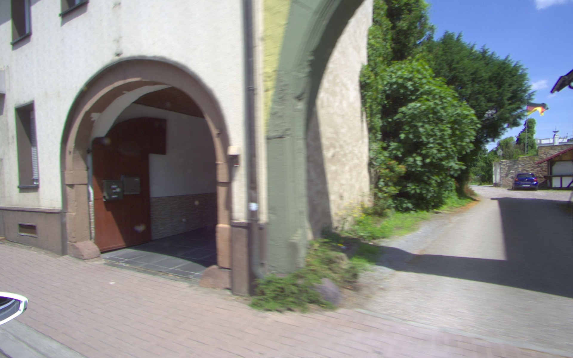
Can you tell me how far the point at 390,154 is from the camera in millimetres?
9677

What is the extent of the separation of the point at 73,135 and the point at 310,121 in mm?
4685

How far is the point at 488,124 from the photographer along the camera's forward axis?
40.4 feet

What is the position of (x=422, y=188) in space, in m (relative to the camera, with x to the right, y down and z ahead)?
(4.42, 0.12, 9.59)

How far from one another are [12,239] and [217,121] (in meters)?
6.41

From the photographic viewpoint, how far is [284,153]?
3380 millimetres

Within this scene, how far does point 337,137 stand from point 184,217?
4.74 metres

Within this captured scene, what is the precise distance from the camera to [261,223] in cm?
344

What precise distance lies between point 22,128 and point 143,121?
2.59 m

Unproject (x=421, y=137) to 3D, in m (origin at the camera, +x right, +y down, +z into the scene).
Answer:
(4.21, -1.40, 9.15)

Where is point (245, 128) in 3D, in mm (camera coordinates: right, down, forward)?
(-497, -646, 3509)

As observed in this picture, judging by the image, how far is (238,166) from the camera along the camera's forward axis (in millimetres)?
3522

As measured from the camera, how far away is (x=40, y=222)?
19.7 feet

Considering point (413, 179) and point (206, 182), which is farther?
point (413, 179)

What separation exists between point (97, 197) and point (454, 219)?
31.4 ft

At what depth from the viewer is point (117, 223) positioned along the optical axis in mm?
6306

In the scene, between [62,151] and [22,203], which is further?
[22,203]

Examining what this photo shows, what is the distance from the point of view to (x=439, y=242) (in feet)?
19.9

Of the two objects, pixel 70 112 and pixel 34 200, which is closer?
pixel 70 112

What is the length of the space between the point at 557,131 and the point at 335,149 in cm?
4352

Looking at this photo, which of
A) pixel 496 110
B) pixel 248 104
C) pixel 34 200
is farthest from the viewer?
pixel 496 110

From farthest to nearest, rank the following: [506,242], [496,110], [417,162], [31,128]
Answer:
[496,110], [417,162], [31,128], [506,242]

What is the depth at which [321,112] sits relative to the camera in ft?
16.8
